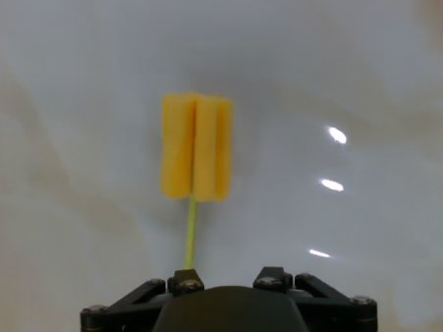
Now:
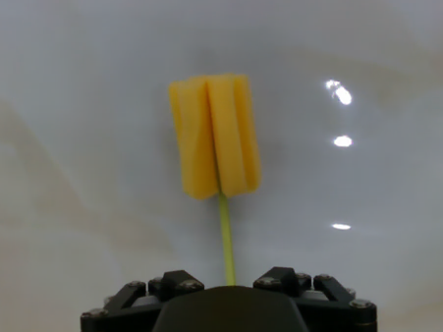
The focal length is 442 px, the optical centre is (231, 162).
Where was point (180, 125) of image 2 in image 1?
[166, 130]
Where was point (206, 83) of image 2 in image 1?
[195, 100]
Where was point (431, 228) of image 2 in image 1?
[377, 267]
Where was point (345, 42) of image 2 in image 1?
[330, 86]
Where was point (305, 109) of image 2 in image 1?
[284, 138]
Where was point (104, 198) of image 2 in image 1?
[89, 182]
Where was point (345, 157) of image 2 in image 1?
[311, 187]
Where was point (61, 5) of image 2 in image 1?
[86, 6]
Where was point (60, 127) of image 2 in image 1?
[63, 111]
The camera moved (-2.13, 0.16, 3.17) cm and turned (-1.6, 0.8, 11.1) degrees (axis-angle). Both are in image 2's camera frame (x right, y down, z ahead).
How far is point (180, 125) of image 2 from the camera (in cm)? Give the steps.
Match in image 1: (166, 130)
Lens distortion: small
Without the rotation = (166, 130) rotated by (1.6, -0.8, -11.1) degrees = (153, 131)
Disparity in x = 153 - 180 = -27 px
Pixels from centre = 153 - 231 = -78 px
Depth = (focal length * move right - pixels from centre * move ahead) / disparity = (442 * (-2.13) - (-78) * 3.17) / (-27) = (-941.46 - (-247.26)) / (-27) = -694.2 / (-27) = 25.7 cm
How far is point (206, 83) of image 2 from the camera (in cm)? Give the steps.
Match in image 1: (195, 100)
Lens distortion: small
Without the rotation = (195, 100) rotated by (1.6, -0.8, -11.1) degrees = (176, 96)
Disparity in x = 176 - 206 = -30 px
Pixels from centre = 176 - 231 = -55 px
Depth = (focal length * move right - pixels from centre * move ahead) / disparity = (442 * (-2.13) - (-55) * 3.17) / (-30) = (-941.46 - (-174.35)) / (-30) = -767.11 / (-30) = 25.6 cm
